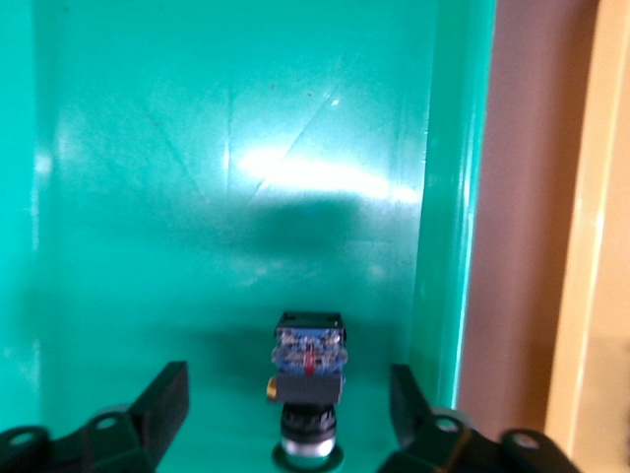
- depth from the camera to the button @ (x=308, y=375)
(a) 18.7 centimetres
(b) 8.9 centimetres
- (a) 18.7 centimetres
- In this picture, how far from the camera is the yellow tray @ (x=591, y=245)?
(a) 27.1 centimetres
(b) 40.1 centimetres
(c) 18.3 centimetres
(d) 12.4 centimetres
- (c) 18.3 centimetres
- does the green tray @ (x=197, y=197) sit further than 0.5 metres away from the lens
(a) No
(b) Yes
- (a) No
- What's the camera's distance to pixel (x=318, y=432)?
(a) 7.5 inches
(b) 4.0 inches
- (a) 7.5 inches
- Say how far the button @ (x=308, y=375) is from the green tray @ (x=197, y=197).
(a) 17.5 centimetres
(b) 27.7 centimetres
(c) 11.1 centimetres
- (c) 11.1 centimetres
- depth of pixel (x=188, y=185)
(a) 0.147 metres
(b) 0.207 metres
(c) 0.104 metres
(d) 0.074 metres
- (b) 0.207 metres
